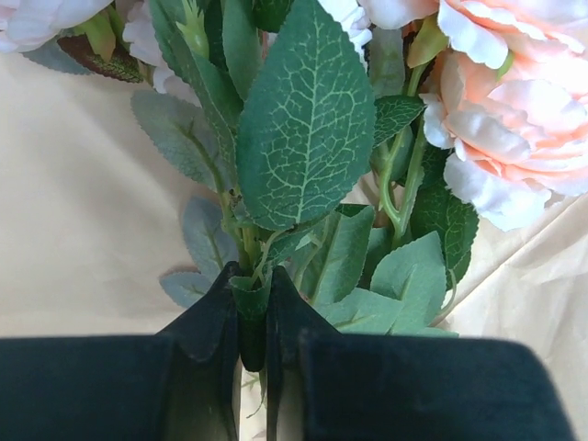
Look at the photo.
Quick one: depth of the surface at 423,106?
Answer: Somewhere near 138 mm.
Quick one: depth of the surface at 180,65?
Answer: Somewhere near 98 mm.
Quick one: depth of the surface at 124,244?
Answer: Somewhere near 158 mm.
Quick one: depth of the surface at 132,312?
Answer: Somewhere near 165 mm.
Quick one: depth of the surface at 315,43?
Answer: Somewhere near 80 mm.
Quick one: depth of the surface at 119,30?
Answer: Somewhere near 121 mm.
